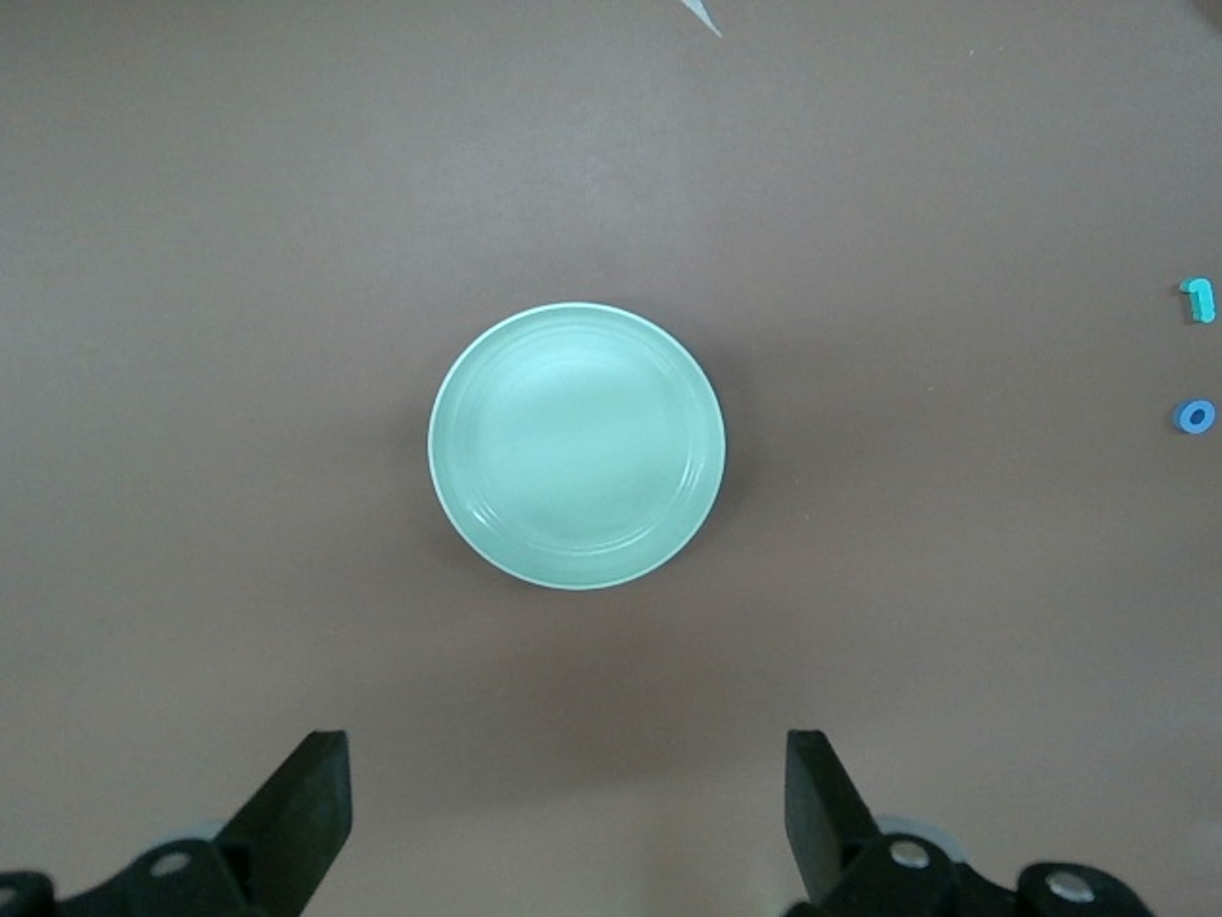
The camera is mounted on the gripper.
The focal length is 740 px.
Input: Verify: width of the green plate @ x=575, y=430 > 40 centimeters?
1. Yes
2. No
Output: 2.
